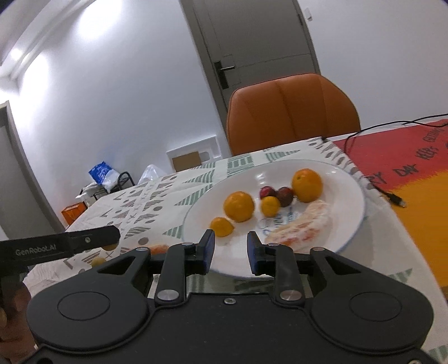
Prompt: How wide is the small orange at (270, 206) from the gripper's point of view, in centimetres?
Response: I'd say 2.5 cm.

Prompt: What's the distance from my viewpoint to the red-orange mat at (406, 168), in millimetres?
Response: I'd say 252 mm.

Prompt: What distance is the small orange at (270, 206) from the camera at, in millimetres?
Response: Maybe 249 mm.

